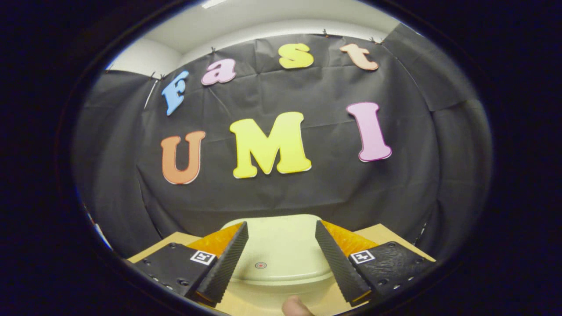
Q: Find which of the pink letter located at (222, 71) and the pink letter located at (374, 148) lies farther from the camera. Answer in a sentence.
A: Between the pink letter located at (222, 71) and the pink letter located at (374, 148), the one lying at greater depth is the pink letter located at (222, 71).
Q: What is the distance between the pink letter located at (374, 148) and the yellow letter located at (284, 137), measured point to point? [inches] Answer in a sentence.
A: Between the pink letter located at (374, 148) and the yellow letter located at (284, 137), the distance is 15.8 inches.
